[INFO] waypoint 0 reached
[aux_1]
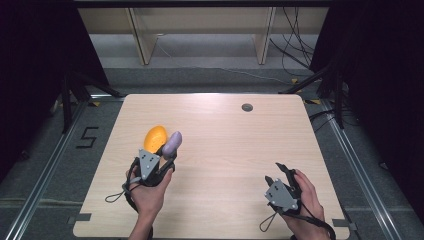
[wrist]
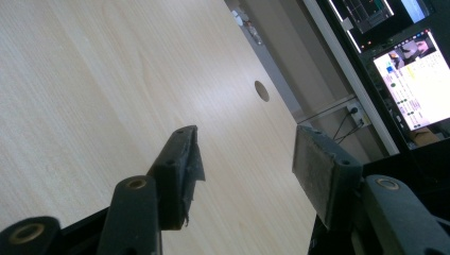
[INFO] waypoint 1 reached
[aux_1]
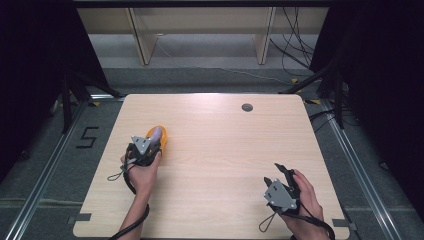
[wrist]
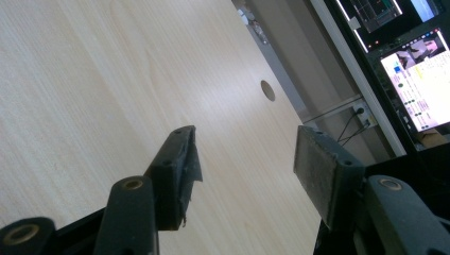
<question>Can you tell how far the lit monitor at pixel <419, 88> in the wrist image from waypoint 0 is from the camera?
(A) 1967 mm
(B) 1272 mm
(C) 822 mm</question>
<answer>B</answer>
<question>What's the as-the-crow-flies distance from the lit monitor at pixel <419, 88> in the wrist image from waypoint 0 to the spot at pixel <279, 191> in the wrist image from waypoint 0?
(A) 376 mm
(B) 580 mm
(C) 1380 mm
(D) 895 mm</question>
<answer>C</answer>
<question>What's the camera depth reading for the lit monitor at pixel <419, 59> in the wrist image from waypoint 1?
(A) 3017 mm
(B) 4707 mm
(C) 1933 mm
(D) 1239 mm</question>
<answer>D</answer>
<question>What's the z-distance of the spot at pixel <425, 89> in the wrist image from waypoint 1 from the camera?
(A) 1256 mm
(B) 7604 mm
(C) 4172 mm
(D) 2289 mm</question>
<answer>A</answer>
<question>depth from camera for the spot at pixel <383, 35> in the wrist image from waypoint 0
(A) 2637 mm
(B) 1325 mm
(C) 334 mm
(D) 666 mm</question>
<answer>B</answer>
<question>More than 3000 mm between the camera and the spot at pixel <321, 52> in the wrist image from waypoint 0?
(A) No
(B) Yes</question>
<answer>A</answer>
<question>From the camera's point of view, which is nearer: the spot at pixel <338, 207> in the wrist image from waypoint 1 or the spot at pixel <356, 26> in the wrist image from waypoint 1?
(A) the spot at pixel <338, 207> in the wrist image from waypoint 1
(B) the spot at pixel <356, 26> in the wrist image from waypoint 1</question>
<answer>A</answer>
